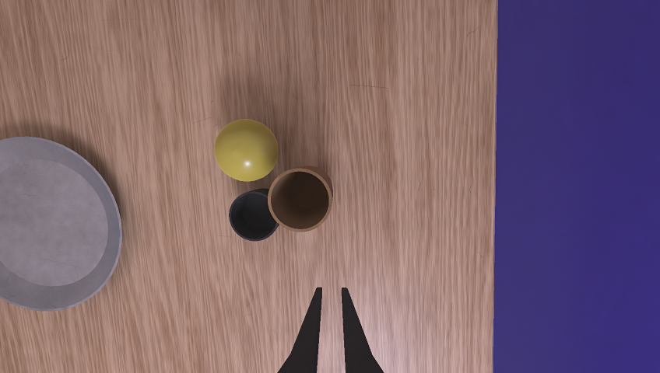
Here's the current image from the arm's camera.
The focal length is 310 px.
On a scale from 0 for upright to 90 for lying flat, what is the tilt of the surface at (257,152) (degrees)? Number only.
55
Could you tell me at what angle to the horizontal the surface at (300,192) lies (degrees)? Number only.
0
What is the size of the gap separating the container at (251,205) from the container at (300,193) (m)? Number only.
0.004
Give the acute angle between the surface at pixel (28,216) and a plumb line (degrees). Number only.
90
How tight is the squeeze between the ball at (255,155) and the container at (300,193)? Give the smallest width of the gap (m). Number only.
0.011
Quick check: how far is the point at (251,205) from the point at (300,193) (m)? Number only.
0.037
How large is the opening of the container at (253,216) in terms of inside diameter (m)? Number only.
0.032
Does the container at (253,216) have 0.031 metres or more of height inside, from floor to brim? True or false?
false
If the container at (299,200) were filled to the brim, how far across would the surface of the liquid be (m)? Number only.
0.034
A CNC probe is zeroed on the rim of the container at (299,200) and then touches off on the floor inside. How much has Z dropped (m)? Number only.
0.055
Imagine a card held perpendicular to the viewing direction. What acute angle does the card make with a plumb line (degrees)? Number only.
83
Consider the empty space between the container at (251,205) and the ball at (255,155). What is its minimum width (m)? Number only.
0.007
